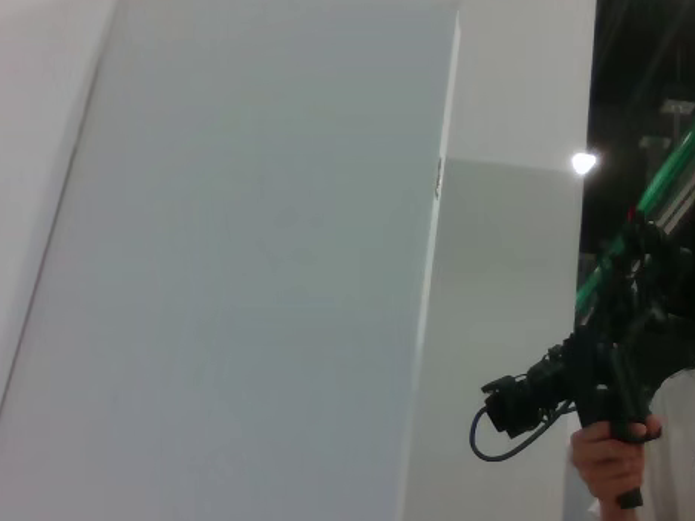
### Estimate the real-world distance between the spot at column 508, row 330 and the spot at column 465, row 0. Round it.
85 cm.

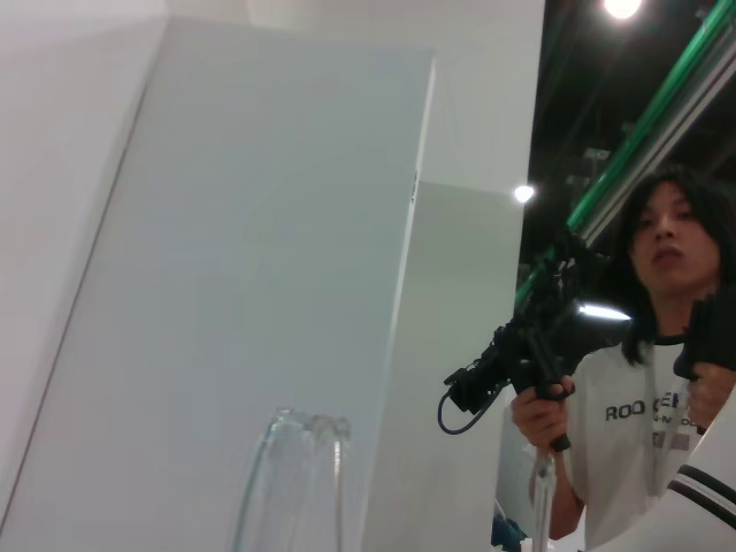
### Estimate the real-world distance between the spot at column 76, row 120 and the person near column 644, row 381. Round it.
89 cm.

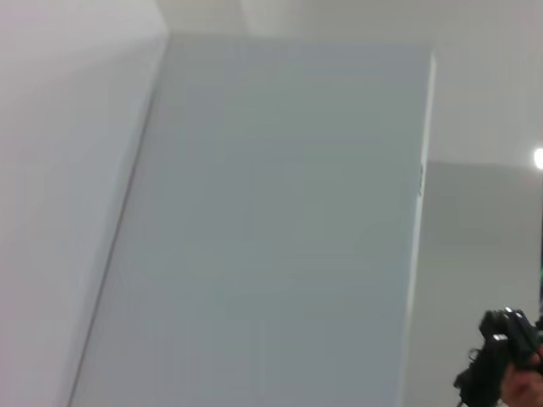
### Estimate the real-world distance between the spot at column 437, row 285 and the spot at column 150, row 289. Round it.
119 cm.

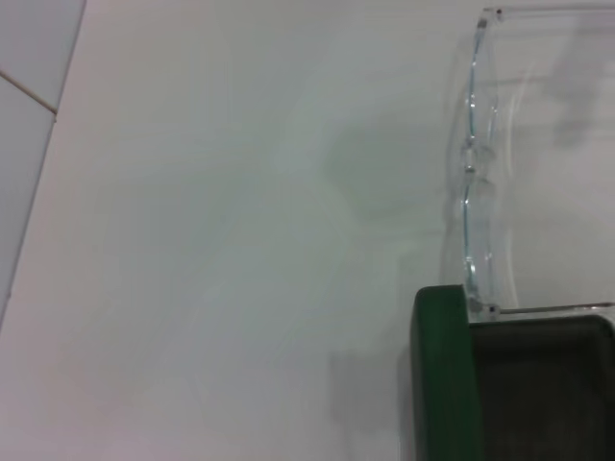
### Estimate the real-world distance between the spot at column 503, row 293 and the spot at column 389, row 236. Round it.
6 cm.

